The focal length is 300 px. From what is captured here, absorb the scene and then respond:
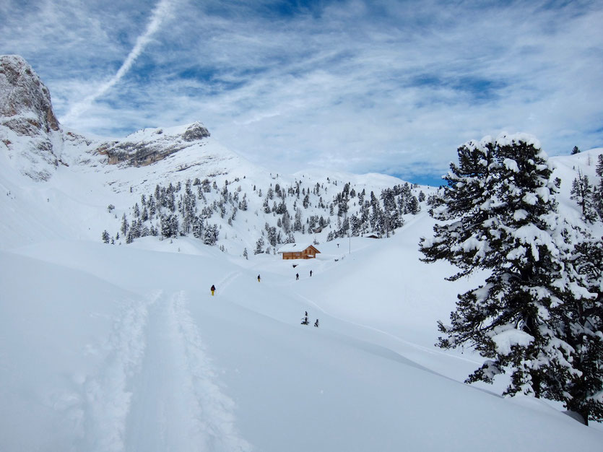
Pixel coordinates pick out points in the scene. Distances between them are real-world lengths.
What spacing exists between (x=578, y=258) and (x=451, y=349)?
15.0 meters

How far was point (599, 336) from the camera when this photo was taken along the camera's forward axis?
935cm

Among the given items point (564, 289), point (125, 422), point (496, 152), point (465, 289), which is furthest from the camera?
point (465, 289)

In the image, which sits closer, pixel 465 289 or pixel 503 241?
pixel 503 241

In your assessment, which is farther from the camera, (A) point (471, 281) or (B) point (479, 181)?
(A) point (471, 281)

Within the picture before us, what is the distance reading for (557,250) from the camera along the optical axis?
335 inches

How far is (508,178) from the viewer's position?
31.4 ft

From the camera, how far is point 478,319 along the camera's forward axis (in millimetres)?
10484

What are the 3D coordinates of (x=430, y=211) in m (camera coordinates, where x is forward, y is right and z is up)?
(11.05, 4.72, 0.52)

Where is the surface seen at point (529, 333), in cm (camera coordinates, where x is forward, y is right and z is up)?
(965, 731, -344)

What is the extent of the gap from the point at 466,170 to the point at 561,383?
726 cm

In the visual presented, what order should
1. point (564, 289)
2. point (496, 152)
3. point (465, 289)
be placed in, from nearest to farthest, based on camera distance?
point (564, 289), point (496, 152), point (465, 289)

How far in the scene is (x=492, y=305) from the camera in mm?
10172

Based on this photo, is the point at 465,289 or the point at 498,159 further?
the point at 465,289

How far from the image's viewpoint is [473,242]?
31.4 feet

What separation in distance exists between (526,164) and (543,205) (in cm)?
135

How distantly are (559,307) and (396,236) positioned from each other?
48.6 metres

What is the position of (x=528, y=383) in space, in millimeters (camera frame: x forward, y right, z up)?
(9523, 7195, -4991)

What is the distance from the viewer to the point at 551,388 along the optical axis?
31.4 feet

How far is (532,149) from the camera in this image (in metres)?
9.30

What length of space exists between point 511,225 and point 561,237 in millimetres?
1318

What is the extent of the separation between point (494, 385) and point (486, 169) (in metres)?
11.9

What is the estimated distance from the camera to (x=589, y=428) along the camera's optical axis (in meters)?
6.76
